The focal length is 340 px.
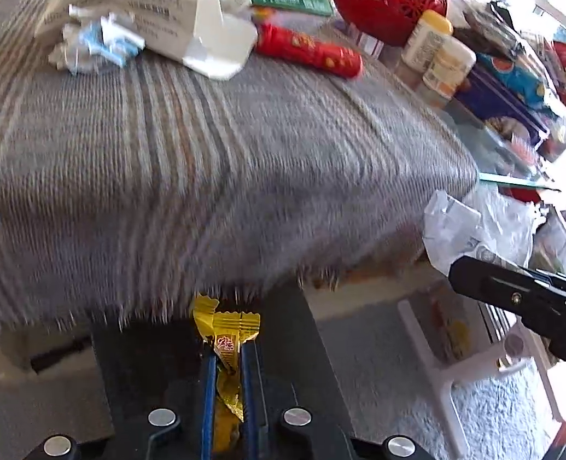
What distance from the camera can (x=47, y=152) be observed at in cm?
12.4

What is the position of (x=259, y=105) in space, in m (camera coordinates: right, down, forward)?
(-0.013, -0.078, 0.201)

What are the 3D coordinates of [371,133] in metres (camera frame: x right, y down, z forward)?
(0.065, -0.070, 0.230)

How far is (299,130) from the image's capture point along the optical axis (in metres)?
0.197

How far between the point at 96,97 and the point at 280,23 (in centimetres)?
17.8

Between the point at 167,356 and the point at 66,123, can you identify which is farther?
the point at 167,356

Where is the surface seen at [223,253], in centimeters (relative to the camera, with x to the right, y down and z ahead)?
(-3.8, 1.5, 21.3)

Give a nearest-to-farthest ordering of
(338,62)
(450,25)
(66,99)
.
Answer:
1. (66,99)
2. (338,62)
3. (450,25)

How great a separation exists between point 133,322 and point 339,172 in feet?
0.616

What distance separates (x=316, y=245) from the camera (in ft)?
0.842

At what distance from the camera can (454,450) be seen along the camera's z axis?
50.5 centimetres

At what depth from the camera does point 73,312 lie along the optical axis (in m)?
0.196

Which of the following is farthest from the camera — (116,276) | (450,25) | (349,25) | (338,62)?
(349,25)

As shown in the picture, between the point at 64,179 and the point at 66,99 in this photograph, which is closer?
the point at 64,179

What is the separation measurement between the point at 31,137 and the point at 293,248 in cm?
18.5

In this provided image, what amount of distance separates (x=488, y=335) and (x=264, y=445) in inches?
24.41

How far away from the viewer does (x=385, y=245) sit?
0.309 m

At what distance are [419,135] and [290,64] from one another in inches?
4.82

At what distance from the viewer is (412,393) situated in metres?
0.550

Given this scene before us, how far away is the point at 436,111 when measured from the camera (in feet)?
1.374

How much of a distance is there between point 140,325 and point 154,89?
0.175 meters

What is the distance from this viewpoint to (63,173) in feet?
0.398

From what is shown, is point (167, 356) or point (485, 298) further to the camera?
point (167, 356)
